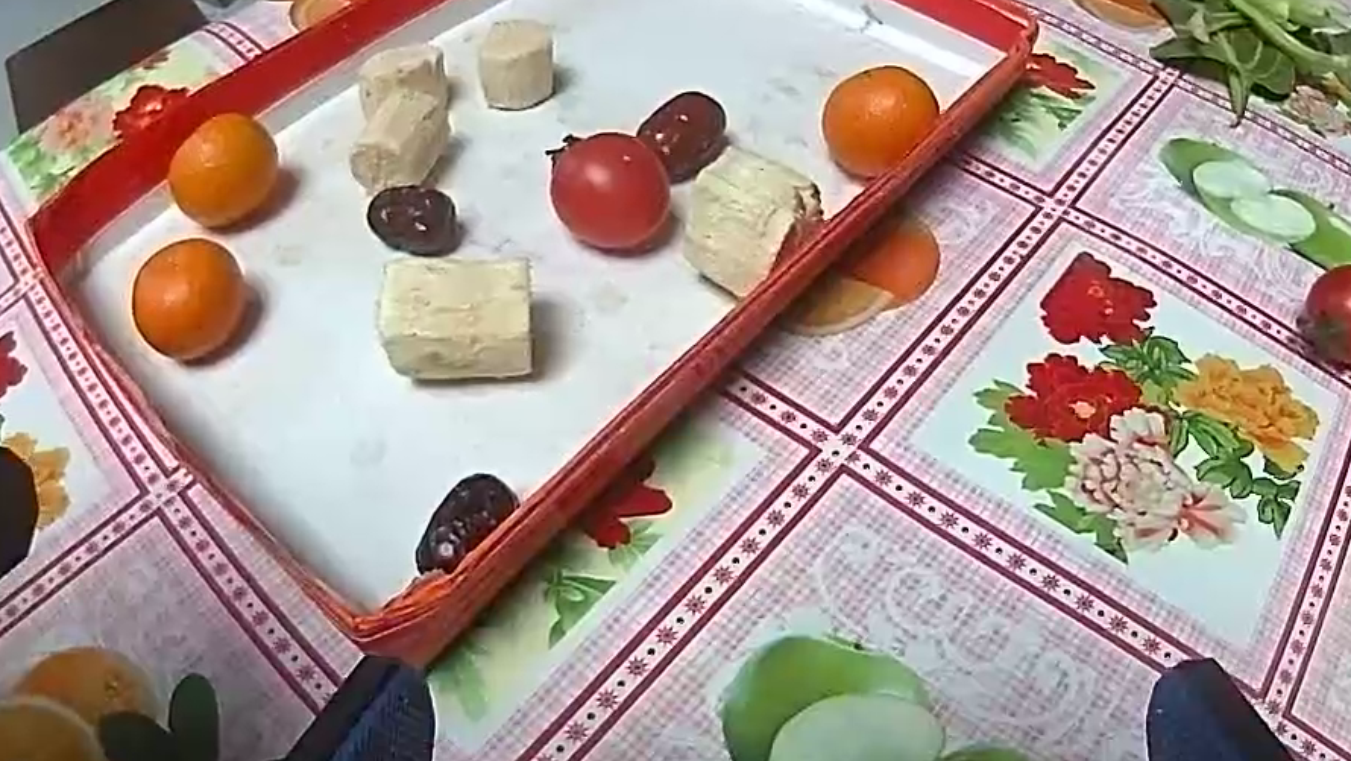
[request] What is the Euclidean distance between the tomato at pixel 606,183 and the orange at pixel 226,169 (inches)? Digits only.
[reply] 4.7
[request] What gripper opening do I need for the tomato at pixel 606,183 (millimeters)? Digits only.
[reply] 32
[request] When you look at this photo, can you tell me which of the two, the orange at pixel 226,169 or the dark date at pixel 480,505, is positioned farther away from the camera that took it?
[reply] orange
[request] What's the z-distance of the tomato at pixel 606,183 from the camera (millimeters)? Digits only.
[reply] 238
